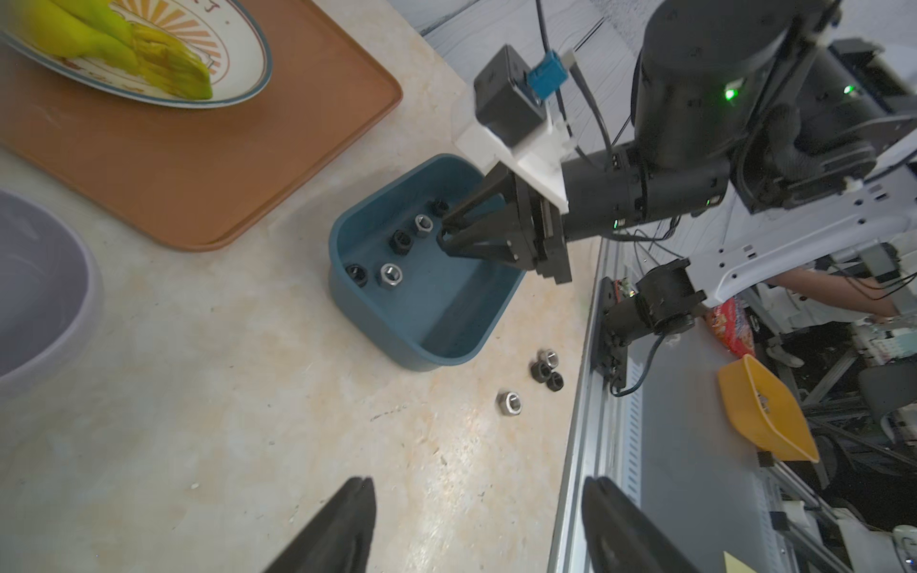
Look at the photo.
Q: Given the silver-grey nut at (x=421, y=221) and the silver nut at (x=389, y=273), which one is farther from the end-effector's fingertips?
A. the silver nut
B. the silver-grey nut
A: B. the silver-grey nut
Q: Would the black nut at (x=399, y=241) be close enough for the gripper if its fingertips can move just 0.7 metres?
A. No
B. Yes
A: B. Yes
